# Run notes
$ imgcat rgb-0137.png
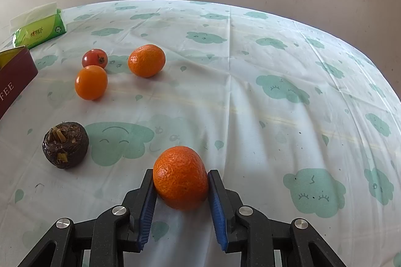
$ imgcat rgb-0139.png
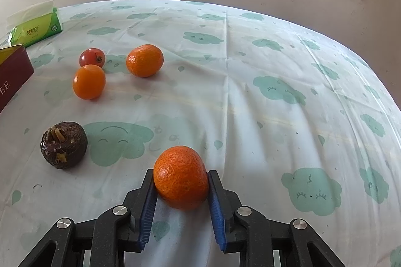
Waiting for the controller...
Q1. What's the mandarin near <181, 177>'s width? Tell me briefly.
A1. 1.2 inches

